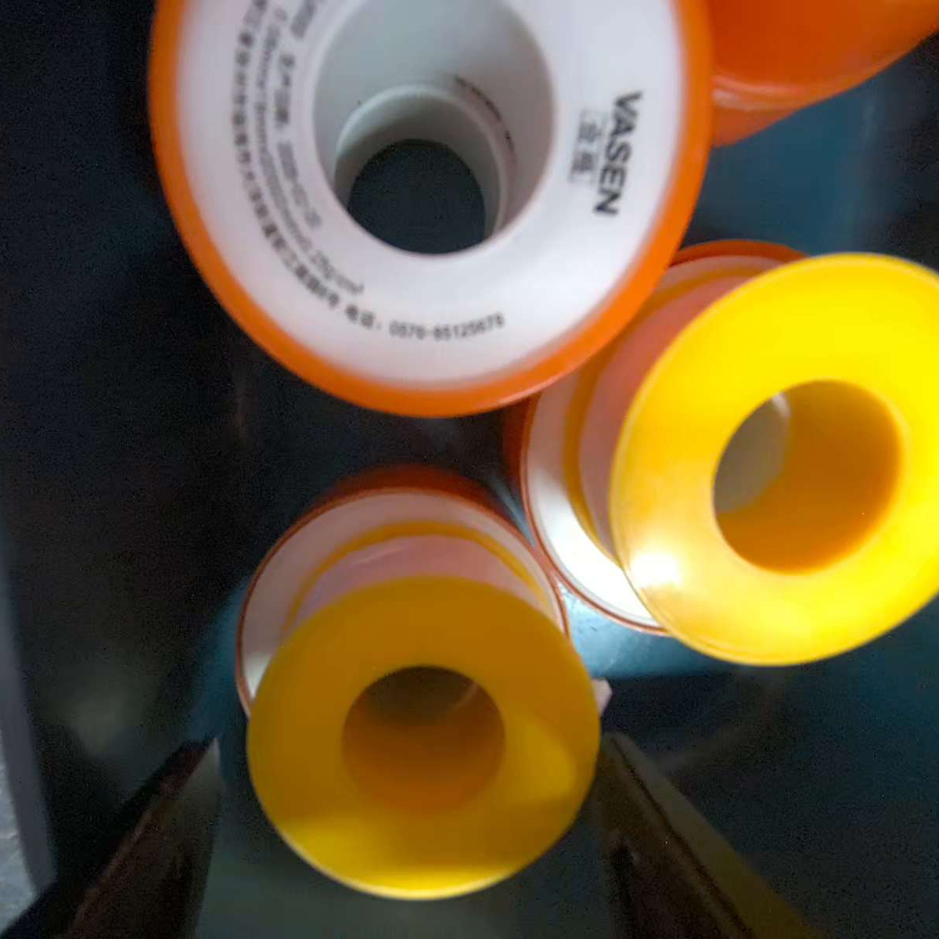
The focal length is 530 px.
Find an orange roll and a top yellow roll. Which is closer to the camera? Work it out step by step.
Orange roll: pixel (429, 340), depth ≈ 7.1 cm
Top yellow roll: pixel (422, 844), depth ≈ 9.1 cm
Compare the depths: 7.1 < 9.1
Closer to the camera: orange roll
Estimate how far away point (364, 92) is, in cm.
8.0
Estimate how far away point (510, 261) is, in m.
0.070
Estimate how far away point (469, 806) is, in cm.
9.1
